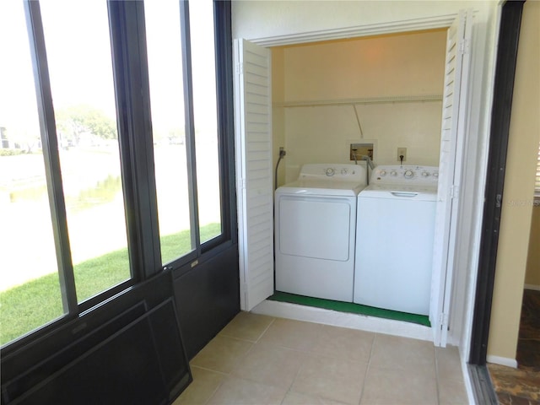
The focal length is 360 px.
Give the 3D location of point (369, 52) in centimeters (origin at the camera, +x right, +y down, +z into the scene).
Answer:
(94, -142, 336)

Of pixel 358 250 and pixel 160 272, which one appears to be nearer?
pixel 160 272

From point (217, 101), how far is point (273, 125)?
3.58 ft

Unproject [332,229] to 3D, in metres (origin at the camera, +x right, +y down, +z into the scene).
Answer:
(0.50, 0.21, 2.80)

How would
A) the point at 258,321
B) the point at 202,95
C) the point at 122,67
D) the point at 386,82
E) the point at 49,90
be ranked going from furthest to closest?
the point at 386,82
the point at 258,321
the point at 202,95
the point at 122,67
the point at 49,90

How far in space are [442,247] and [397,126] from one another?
1521mm

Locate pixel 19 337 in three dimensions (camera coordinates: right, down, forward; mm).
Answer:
(-908, 491, 1288)

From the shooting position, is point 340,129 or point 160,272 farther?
point 340,129

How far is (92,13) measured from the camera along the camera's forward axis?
1563 mm

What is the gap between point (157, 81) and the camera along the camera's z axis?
1.90 m

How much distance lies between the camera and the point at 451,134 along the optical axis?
6.83 ft

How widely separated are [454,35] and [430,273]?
61.7 inches

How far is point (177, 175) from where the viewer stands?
2143 millimetres

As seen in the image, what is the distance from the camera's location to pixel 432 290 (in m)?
2.44

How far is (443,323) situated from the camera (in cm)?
228

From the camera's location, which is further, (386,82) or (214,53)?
(386,82)

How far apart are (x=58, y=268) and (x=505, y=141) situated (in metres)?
2.23

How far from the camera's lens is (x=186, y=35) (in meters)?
2.06

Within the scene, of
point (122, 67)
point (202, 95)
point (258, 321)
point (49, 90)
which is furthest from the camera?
point (258, 321)

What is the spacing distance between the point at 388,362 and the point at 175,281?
55.5 inches

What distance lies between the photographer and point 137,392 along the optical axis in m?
1.67

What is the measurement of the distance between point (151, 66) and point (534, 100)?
1.99m

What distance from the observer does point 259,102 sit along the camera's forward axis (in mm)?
2562
